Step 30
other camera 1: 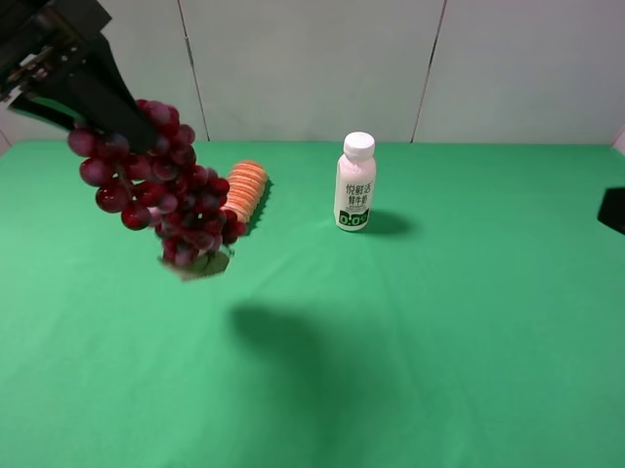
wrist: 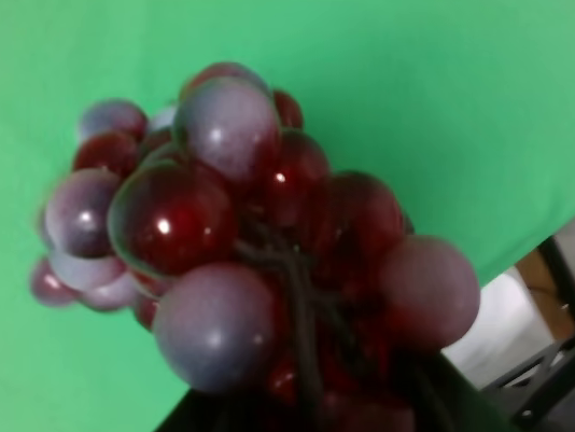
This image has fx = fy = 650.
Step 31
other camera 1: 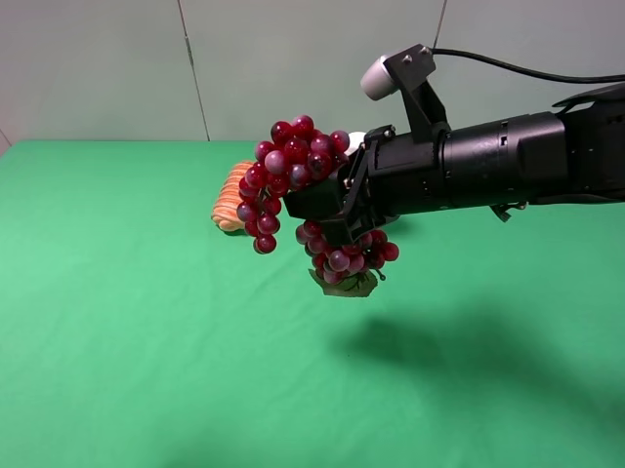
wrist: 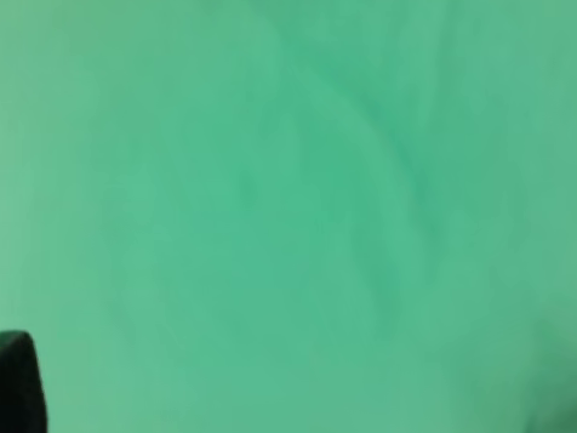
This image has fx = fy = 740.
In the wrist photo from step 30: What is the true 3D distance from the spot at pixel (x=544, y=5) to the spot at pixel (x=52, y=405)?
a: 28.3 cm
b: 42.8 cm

b

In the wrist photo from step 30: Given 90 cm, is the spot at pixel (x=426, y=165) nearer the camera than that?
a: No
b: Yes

b

